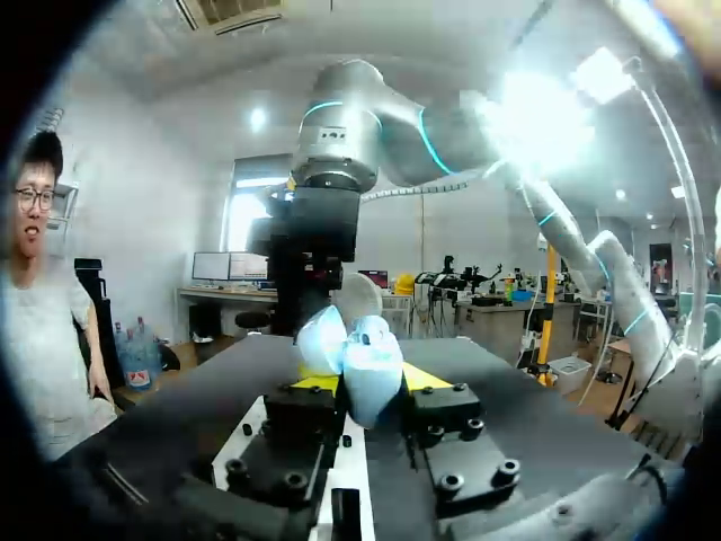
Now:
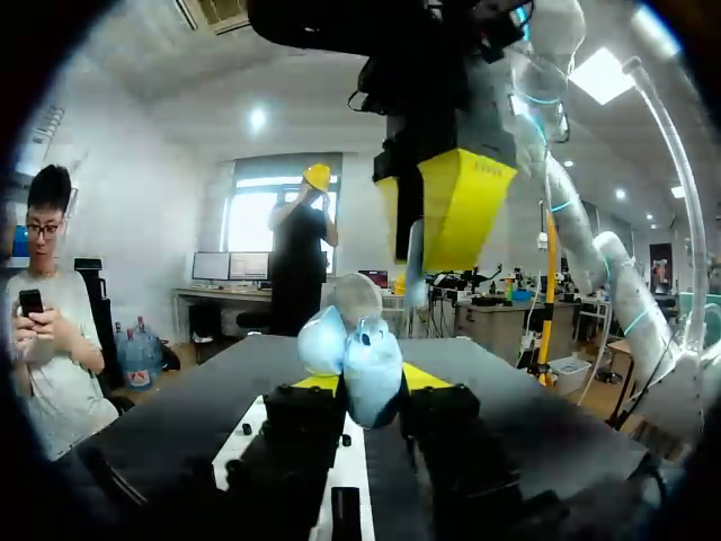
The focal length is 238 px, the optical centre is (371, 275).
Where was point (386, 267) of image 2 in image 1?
[387, 267]
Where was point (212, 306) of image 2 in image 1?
[212, 305]
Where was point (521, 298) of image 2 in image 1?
[521, 298]
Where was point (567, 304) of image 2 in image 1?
[567, 304]
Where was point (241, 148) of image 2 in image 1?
[242, 148]
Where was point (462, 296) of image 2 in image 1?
[462, 297]
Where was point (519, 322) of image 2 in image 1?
[519, 322]
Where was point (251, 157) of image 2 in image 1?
[251, 157]
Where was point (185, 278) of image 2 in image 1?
[185, 278]
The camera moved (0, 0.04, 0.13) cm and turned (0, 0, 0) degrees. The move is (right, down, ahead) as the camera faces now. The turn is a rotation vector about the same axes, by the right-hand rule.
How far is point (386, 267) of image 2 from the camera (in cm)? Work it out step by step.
In image 1: (387, 267)
Lens distortion: small
With the camera's turn undone = (387, 267) rotated by (0, 0, 0) degrees = (387, 267)
Shift in x = 387 - 386 = 1 px, too small to triangulate
Estimated depth ≈ 279.4 cm
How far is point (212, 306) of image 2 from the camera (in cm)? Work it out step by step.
In image 1: (212, 305)
Lens distortion: too large to triangulate
Estimated depth ≈ 242.7 cm
